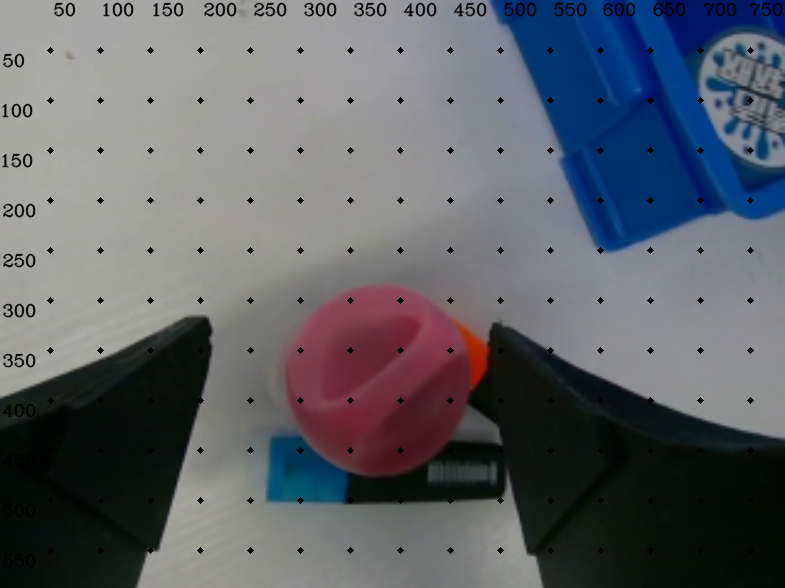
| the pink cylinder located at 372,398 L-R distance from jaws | 0.3 inches to the right |
